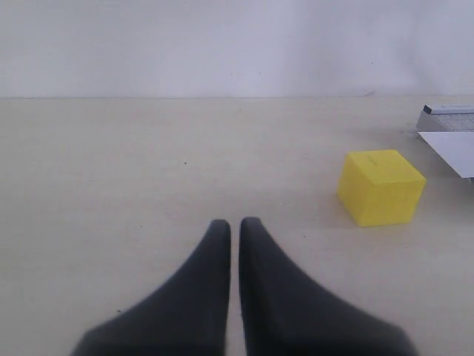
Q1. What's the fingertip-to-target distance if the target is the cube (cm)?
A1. Approximately 28.4 cm

